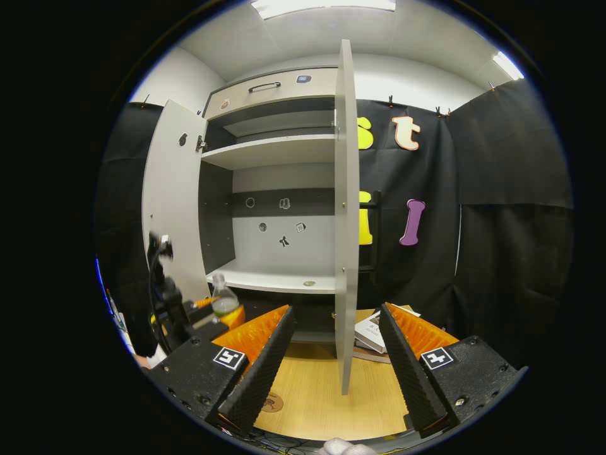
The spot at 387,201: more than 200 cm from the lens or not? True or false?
false
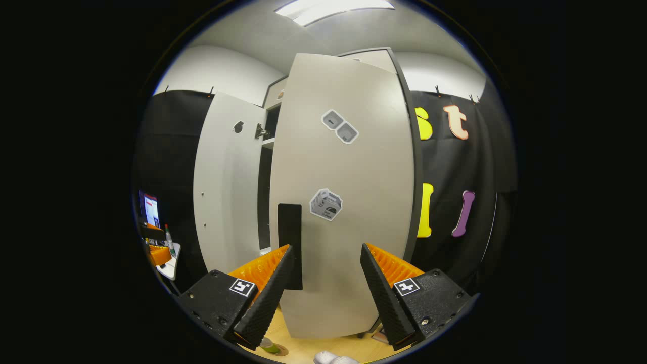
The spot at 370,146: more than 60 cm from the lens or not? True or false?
false
